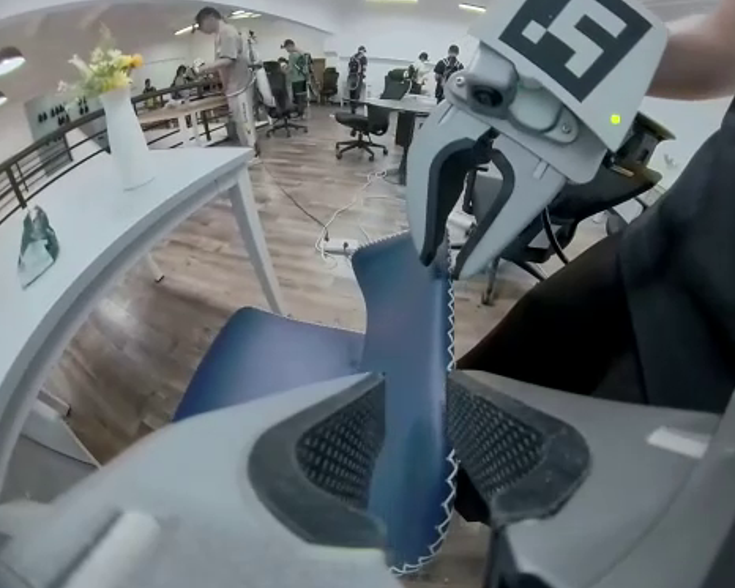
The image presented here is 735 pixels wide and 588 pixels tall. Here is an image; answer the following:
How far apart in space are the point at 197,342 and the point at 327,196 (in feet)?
4.808

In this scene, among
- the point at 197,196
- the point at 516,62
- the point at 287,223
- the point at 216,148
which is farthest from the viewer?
the point at 287,223

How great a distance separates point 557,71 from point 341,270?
1.344 meters

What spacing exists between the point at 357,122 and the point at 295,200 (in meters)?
1.308

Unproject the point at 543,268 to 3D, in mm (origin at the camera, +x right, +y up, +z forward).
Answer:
(1093, 132, 1224)

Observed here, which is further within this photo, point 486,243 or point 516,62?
point 486,243

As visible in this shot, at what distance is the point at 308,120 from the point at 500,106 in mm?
5171

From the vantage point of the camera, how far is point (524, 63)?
2.37 inches

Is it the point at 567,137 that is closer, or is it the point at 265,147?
the point at 567,137

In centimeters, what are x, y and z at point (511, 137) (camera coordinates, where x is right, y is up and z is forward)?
(7.9, 8.7, 9.9)

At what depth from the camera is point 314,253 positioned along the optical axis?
4.839 ft

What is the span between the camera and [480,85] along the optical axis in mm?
80

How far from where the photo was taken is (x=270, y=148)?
2.841 metres

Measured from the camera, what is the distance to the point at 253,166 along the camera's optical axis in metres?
2.442

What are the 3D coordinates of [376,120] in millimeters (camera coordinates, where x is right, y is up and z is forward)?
(30, 1873, 2173)

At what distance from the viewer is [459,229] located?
1604 millimetres

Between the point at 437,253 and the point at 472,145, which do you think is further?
the point at 437,253

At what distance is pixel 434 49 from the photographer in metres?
3.468

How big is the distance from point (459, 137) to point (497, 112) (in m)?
0.028

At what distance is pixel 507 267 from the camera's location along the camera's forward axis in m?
1.298

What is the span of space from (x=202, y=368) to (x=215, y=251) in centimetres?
113.9

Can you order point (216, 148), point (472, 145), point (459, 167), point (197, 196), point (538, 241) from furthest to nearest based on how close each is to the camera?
point (538, 241) → point (216, 148) → point (197, 196) → point (459, 167) → point (472, 145)

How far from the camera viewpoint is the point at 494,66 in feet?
0.227
